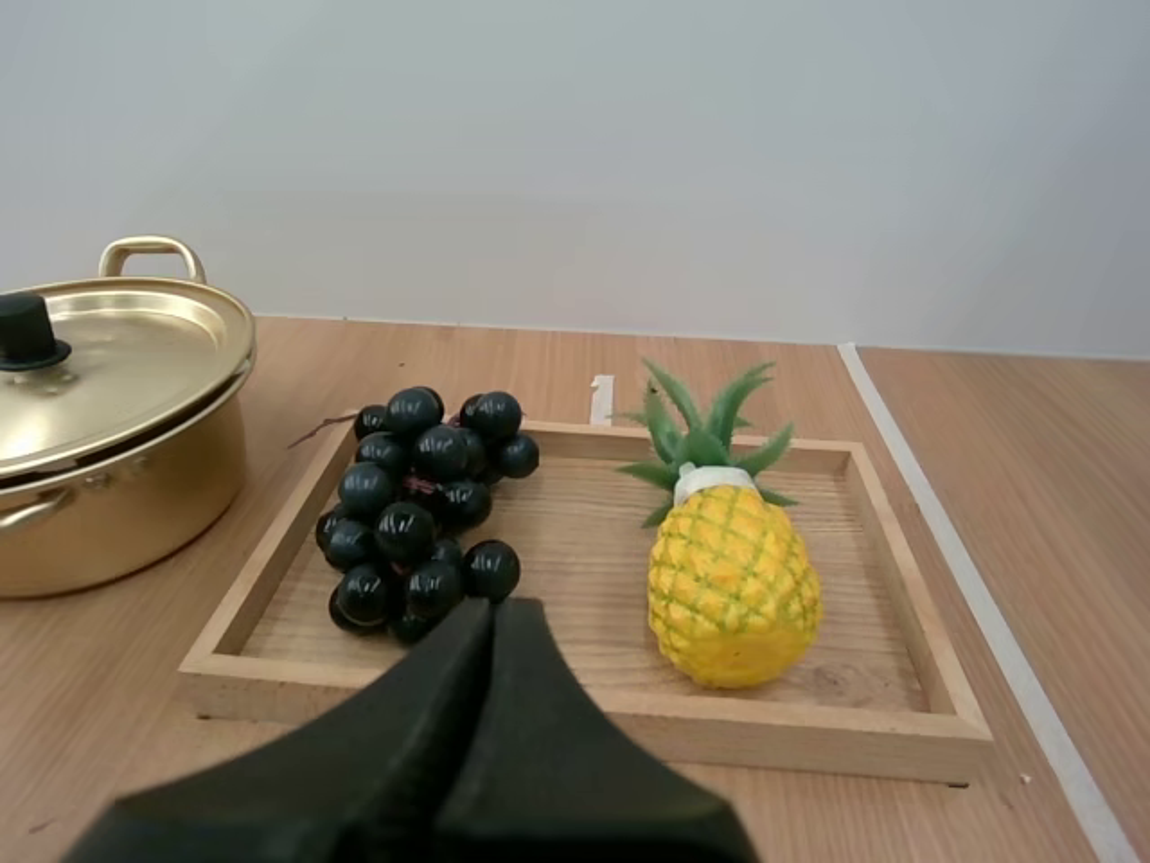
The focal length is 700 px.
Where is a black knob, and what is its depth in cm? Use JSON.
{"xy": [29, 346], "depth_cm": 27.9}
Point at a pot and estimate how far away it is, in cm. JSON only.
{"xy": [126, 369], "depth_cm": 29.0}
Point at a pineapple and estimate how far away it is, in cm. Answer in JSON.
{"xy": [732, 583], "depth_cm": 21.3}
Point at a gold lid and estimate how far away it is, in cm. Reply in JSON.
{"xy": [157, 342], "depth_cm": 31.5}
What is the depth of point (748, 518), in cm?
23.0
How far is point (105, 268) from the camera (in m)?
0.363
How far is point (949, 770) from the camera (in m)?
0.222
